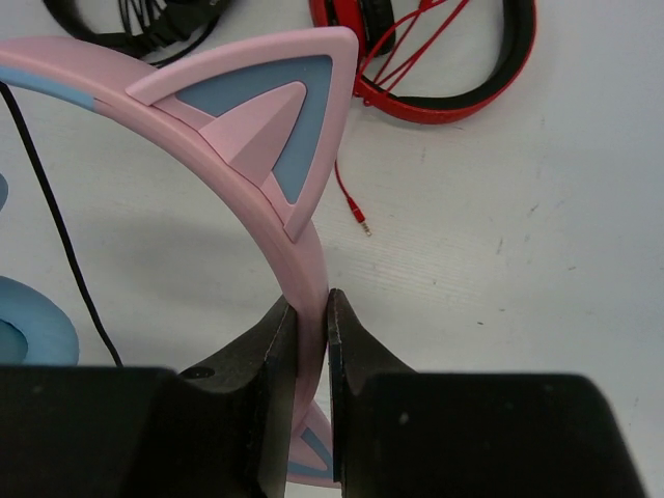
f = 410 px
What's the range from the camera to the headband near x=301, y=239? Reply in plain English. Answer: 12.0 centimeters from the camera.
Looking at this photo, what's the depth of the headphones near x=248, y=114? Reply in plain English. Answer: The headphones near x=248, y=114 sits about 10.2 centimeters away.
The spot at x=27, y=245 — depth? Reply in plain English. Answer: Looks like 37.4 centimeters.
what is distance of the spot at x=462, y=335 to the camera
Reply in plain English. Answer: Estimated at 34.7 centimeters.
Please estimate how far the headband near x=301, y=239 lies from the headphones near x=248, y=114. Reply in plain English. Answer: The distance is about 3.8 centimeters.
How long would a straight line from the spot at x=379, y=27 to the spot at x=216, y=19 be? Reply in plain English. Answer: roughly 16.9 centimeters
Can you tell if the spot at x=379, y=27 is more than 41 centimeters away from the camera? Answer: no
Quick one: the spot at x=319, y=332 nearer the lens than the spot at x=216, y=19? Answer: yes
